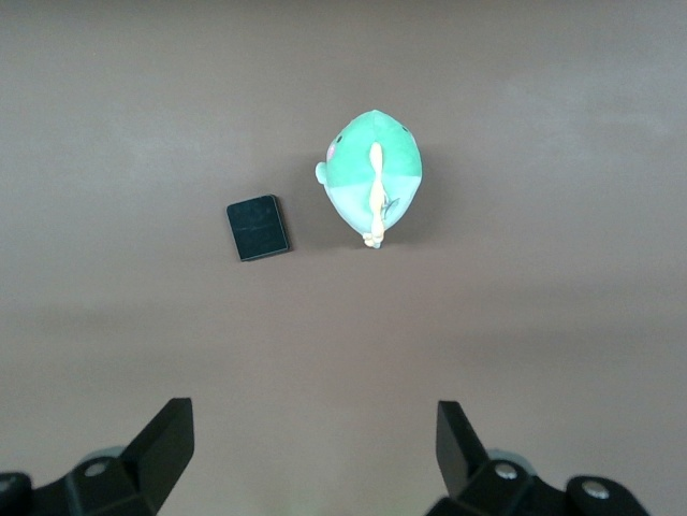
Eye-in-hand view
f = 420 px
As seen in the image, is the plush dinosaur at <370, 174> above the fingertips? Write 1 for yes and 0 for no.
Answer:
1
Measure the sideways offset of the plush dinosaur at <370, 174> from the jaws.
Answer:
right 1.5 in
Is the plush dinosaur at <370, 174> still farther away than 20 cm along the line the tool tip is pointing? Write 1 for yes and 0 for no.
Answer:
1
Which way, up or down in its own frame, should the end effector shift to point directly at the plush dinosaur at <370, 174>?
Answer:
up
